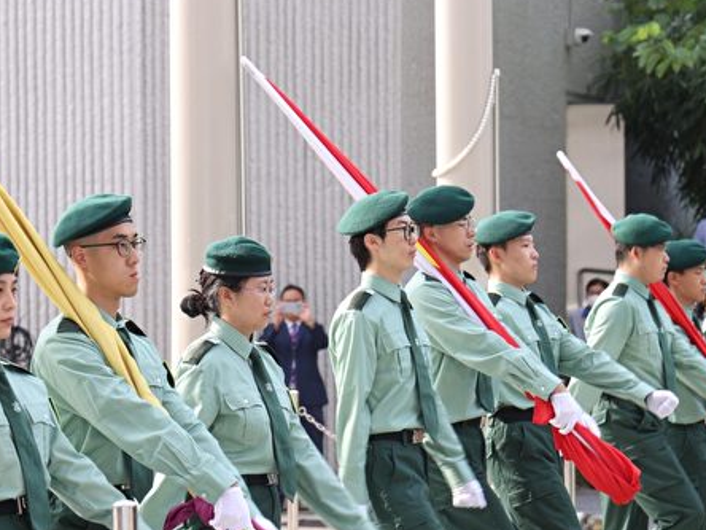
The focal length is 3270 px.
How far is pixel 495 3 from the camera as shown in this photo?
93.6 feet

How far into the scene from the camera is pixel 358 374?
38.5 ft

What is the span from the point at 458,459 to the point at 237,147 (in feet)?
9.60

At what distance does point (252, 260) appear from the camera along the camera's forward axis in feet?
35.7

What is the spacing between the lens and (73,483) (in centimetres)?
912

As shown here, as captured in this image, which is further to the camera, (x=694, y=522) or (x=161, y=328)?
(x=161, y=328)

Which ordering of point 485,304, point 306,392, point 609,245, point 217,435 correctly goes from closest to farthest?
point 217,435 → point 485,304 → point 306,392 → point 609,245

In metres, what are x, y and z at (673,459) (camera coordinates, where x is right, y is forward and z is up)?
(1.46, 14.86, -0.88)

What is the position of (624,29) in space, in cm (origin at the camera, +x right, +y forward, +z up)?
(244, 2940, 212)

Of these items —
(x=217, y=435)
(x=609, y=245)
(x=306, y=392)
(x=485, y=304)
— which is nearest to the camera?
(x=217, y=435)

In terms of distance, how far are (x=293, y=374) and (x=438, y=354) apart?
10595mm

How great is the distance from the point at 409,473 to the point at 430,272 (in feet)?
4.77

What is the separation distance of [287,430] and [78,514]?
1.42 metres

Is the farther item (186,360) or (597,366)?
(597,366)

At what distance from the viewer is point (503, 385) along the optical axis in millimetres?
13486

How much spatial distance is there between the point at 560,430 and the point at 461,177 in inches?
214

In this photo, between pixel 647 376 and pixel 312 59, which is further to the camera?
pixel 312 59

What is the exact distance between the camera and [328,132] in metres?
24.9

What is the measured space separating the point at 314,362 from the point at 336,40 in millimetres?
2842

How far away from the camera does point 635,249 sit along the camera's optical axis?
1550 centimetres

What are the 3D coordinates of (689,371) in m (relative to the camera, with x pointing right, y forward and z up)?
(1.59, 15.49, -0.50)

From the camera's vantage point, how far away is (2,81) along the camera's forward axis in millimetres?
24340

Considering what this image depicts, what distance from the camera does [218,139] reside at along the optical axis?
47.1 feet
